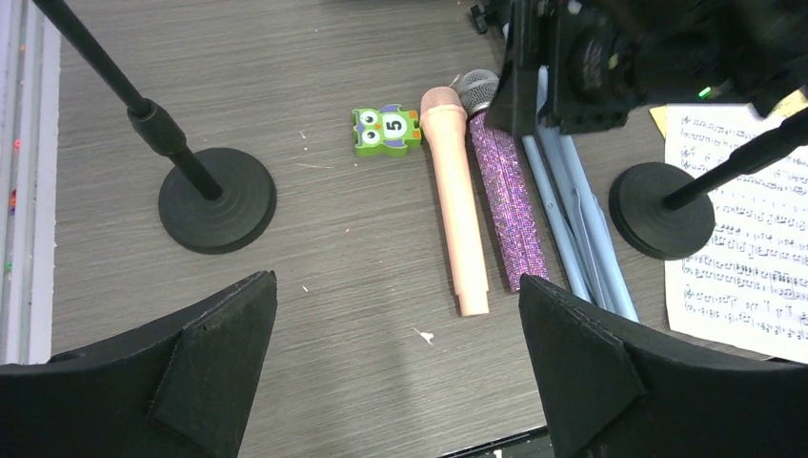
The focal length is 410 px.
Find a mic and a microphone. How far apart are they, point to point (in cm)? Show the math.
Mic: pixel (494, 147), depth ≈ 40.5 cm
Microphone: pixel (441, 110), depth ≈ 40.7 cm
Offset in the image plane ≈ 6.4 cm
Depth offset = 40.7 − 40.5 = 0.2 cm
Straight-line distance = √(offset in the image plane² + depth offset²) = √(6.4² + 0.2²) = 6.4 cm
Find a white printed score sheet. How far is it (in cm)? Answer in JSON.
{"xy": [736, 288], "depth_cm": 41.6}
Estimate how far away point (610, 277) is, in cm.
38.0
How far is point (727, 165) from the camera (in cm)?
34.1
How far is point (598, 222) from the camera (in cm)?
39.6
